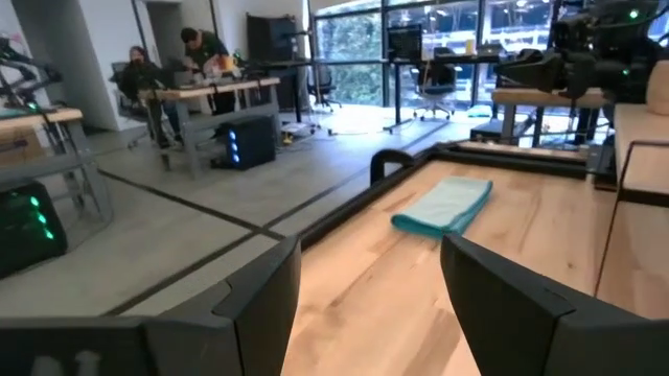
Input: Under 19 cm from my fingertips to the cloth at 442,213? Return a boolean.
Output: false
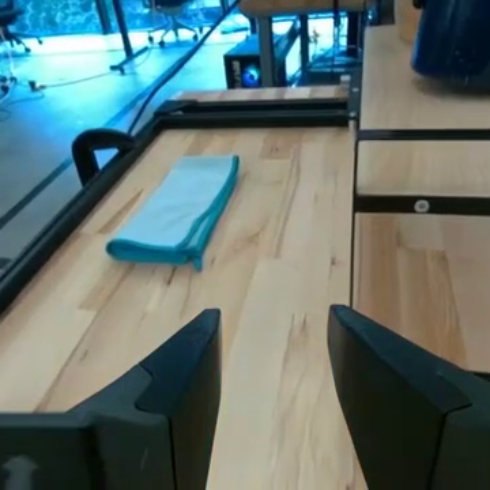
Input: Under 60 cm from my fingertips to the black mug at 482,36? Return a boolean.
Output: true
